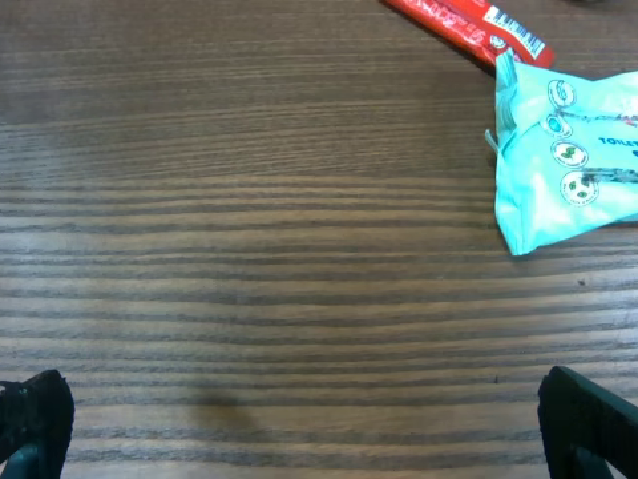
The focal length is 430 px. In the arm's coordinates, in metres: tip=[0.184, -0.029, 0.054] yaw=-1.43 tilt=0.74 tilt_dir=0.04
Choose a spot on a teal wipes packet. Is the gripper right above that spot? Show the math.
Teal wipes packet: at (617, 147)
Going straight down, the gripper lands at: (296, 381)
Gap right in the image ≈ 0.127 m
Gap up in the image ≈ 0.091 m
Image right, in the arm's axes = (cos(yaw), sin(yaw)) = (cos(-1.43), sin(-1.43)) = (0.140, -0.990)
Image up, in the arm's axes = (-sin(yaw), cos(yaw)) = (0.990, 0.140)
Move = gap right × image right + gap up × image up = 0.127 × (0.140, -0.990) + 0.091 × (0.990, 0.140) = (0.108, -0.113) m
New position = tip + move = (0.184, -0.029) + (0.108, -0.113) = (0.292, -0.142) m
Distance to move = √(0.108² + (-0.113)²) = 0.156 m
Lined up (within 0.02 m)? 0.156 ≥ 0.02, so no
